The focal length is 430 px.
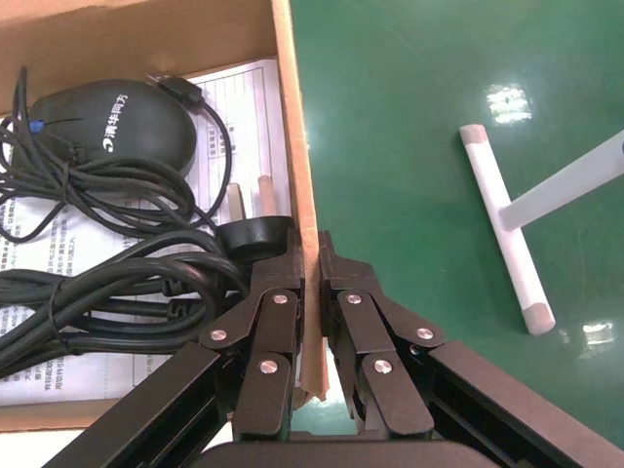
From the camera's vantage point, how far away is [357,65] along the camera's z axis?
0.950 metres

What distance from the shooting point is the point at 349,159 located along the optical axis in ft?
2.935

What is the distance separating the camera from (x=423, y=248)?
859 millimetres

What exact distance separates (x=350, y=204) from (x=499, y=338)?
1.253 ft

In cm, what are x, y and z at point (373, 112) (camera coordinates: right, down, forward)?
(13.1, -26.1, 92.5)

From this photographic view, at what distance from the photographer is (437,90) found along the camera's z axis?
95.2cm

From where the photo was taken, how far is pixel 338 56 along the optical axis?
3.128 ft

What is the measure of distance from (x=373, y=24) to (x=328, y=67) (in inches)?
6.19

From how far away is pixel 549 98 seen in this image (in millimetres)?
974

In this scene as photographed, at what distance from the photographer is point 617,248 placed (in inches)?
34.24

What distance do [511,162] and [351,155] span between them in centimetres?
34.5

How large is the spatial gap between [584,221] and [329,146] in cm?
53.5

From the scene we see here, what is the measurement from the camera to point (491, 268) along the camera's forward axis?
0.859 m

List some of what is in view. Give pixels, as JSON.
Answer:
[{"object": "white printed paper sheet", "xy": [241, 97]}]

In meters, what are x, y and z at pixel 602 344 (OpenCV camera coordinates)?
(0.541, 0.208, 0.821)
